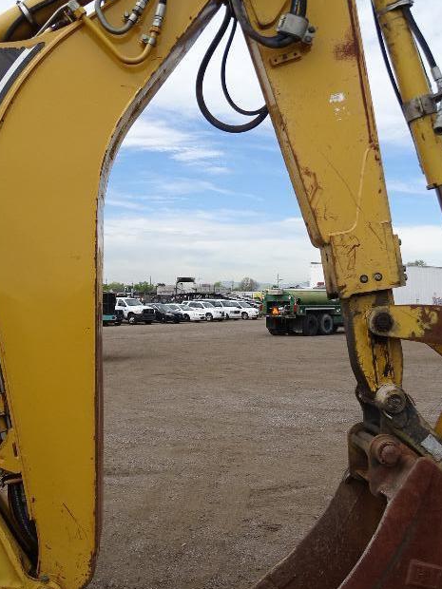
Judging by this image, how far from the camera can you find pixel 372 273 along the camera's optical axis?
8.67 ft

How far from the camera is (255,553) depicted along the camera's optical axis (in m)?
4.55

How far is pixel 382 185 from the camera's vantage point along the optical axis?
2.67 m

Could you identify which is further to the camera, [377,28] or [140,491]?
[140,491]

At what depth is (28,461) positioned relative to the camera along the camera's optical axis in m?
2.44

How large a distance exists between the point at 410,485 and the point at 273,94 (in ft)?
4.89

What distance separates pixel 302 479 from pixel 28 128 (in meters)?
4.59

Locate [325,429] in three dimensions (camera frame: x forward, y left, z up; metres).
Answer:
(8.42, -1.23, -1.59)

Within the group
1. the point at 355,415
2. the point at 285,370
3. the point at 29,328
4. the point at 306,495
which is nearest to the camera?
the point at 29,328

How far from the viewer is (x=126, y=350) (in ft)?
64.8

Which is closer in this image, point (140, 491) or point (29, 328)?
point (29, 328)

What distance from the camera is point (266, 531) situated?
16.2 ft

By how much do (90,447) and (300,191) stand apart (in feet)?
4.01

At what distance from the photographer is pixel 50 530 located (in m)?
2.44

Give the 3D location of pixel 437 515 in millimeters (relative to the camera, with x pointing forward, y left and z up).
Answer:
(2294, -687, -701)

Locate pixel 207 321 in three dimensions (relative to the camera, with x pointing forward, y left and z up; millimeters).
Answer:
(41604, 806, -1587)

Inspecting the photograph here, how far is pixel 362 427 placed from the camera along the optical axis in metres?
2.85

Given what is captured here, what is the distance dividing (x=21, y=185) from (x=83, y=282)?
417 millimetres

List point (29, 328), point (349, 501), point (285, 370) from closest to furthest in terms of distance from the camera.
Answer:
point (29, 328) → point (349, 501) → point (285, 370)

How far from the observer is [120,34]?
8.41 ft

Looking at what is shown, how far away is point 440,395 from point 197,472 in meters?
5.70

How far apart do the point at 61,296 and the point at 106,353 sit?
652 inches

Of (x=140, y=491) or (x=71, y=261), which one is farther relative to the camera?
(x=140, y=491)
